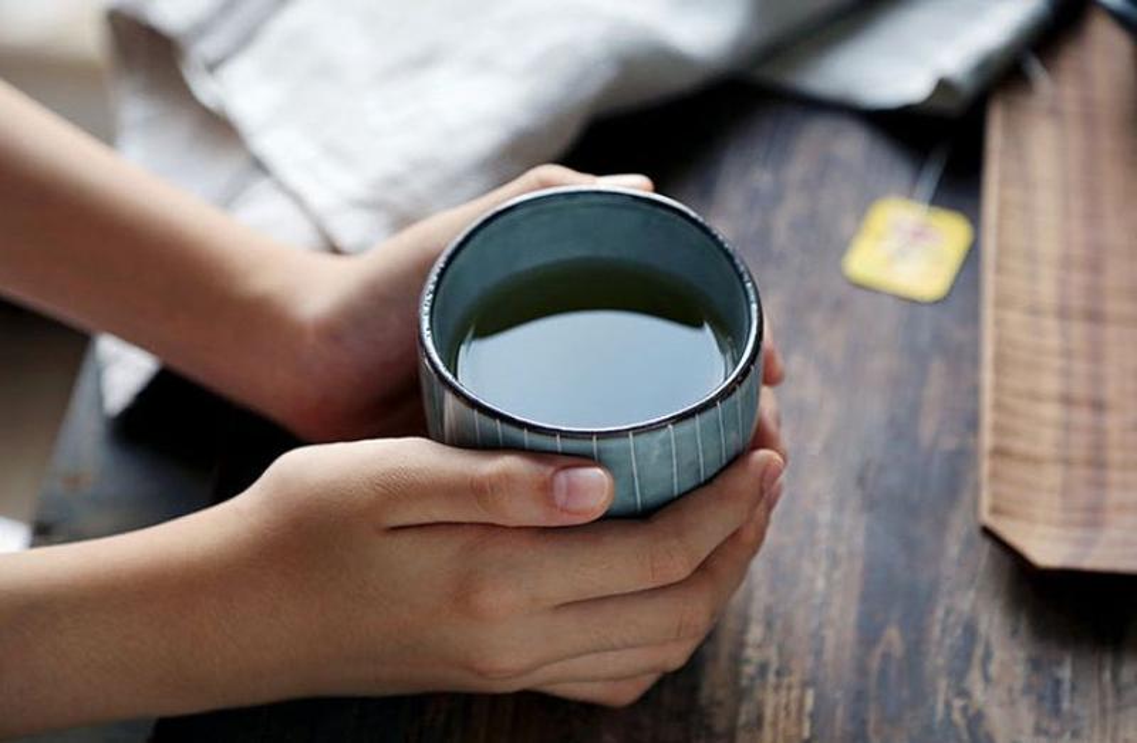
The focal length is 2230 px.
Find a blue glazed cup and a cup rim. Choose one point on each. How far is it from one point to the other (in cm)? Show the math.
Blue glazed cup: at (621, 237), depth ~ 58.3 cm
Cup rim: at (589, 432), depth ~ 52.4 cm
Difference in the image plane ~ 5.0 cm
Depth difference = 58.3 - 52.4 = 5.9 cm
Straight-line distance = sqrt(difference in the image plane**2 + depth difference**2) = sqrt(5.0**2 + 5.9**2) = 7.7 cm
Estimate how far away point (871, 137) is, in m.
0.754
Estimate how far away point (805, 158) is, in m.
0.745
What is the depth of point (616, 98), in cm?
74.5
